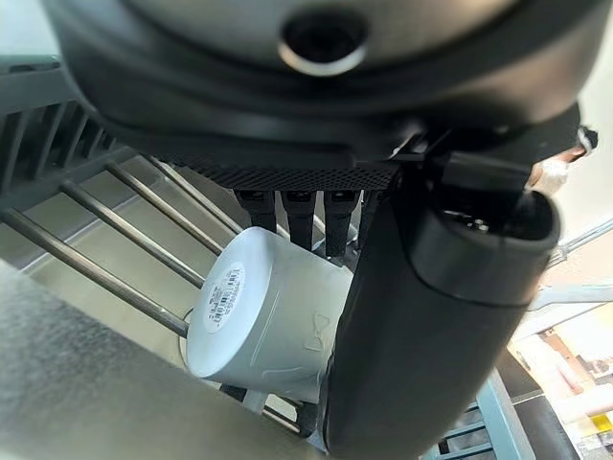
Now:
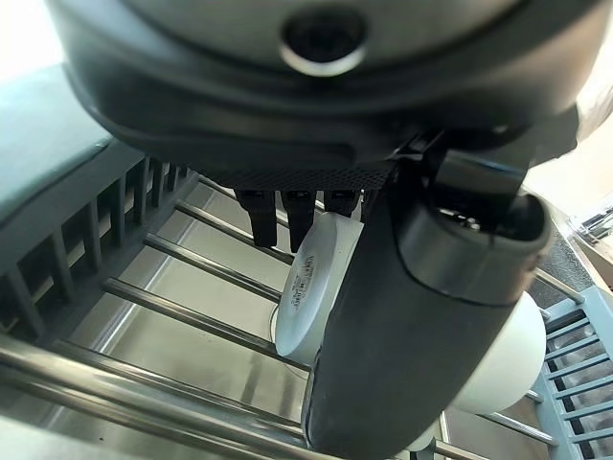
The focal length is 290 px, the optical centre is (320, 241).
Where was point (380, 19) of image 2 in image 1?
on the gripper
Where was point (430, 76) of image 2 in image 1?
on the gripper
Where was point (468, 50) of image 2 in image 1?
on the gripper
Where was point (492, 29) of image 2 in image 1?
on the gripper
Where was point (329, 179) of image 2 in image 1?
on the gripper
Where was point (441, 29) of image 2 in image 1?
on the gripper
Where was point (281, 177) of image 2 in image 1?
on the gripper
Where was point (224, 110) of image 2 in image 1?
on the gripper
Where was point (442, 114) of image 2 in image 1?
on the gripper
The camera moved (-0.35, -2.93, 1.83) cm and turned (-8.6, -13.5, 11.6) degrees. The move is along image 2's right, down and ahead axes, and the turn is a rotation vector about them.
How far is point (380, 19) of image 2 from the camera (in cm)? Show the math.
Match in image 1: it moves with the camera, so can't triangulate
Estimated depth ≈ 3.9 cm
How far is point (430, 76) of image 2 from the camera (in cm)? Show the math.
Match in image 1: it moves with the camera, so can't triangulate
Estimated depth ≈ 4.5 cm
